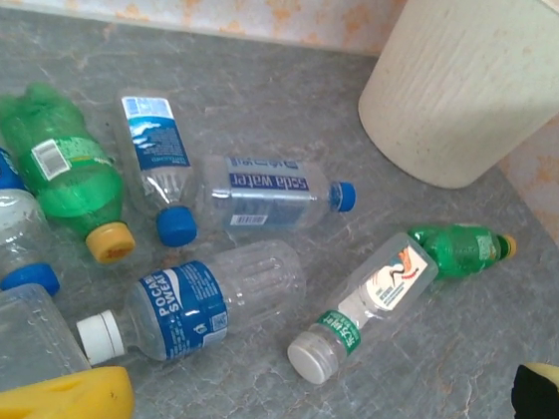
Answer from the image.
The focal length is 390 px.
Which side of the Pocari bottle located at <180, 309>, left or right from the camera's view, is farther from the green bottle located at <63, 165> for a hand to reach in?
right
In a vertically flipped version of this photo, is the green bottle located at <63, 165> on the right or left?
left
